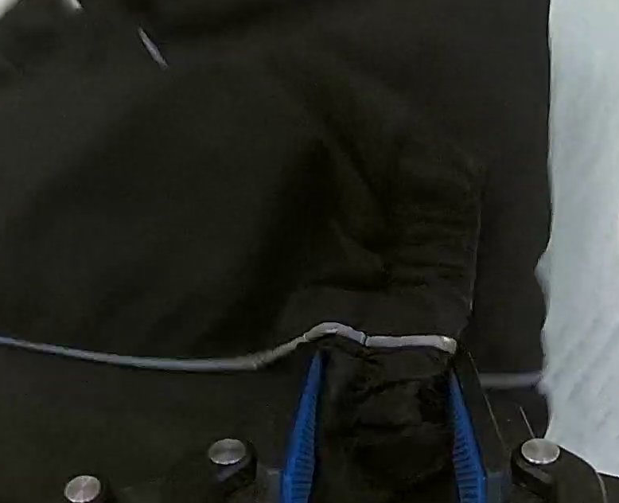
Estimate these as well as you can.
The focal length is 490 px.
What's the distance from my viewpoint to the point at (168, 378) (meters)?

0.146 metres

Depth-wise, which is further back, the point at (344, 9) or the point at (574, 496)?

The point at (344, 9)

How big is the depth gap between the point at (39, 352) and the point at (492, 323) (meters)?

0.026 metres

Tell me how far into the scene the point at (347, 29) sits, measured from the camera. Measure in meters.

0.171 metres

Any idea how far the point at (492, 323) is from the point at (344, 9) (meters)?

0.135 metres

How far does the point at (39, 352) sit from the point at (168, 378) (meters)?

0.060 metres

